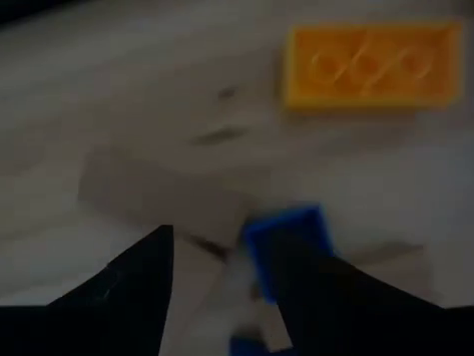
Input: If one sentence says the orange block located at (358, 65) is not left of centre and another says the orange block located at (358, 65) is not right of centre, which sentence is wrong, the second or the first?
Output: the second
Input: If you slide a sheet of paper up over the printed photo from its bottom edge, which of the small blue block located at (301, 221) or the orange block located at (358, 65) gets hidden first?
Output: the small blue block
